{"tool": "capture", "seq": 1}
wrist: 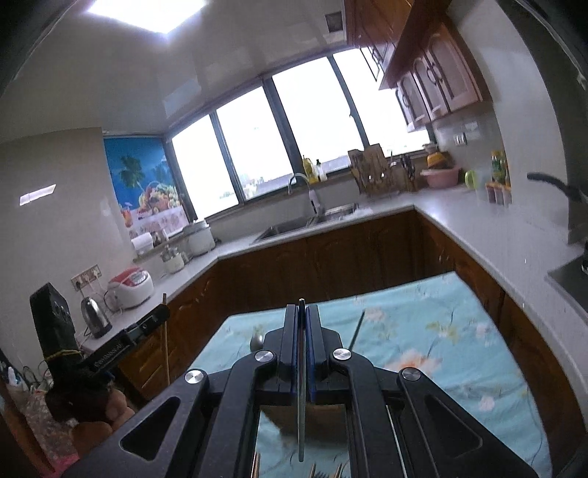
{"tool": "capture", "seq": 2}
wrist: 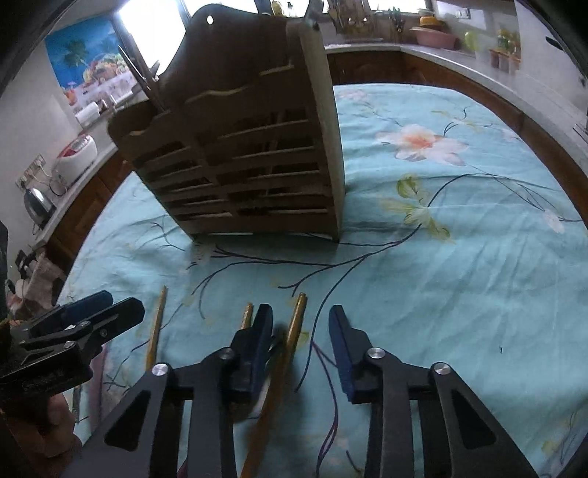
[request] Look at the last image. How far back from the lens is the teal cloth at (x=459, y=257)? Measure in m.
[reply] Roughly 0.12 m from the viewpoint.
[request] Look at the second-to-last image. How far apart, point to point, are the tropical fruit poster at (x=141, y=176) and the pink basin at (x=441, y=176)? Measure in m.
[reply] That's roughly 2.63 m.
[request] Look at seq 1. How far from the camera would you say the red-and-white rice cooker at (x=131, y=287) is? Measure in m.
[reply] I'd say 1.06 m.
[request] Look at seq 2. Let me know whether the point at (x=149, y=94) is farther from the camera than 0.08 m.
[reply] yes
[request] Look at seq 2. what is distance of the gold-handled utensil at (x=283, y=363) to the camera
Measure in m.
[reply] Close to 0.12 m.
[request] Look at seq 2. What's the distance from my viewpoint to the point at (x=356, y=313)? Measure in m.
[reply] 0.13 m or so.
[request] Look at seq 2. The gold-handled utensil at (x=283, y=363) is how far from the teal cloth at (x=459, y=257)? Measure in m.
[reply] Straight line: 0.13 m.
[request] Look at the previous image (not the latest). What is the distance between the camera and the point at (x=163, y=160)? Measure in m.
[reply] I'd estimate 2.07 m.
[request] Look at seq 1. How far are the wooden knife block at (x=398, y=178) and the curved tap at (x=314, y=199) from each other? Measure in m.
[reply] About 0.70 m.
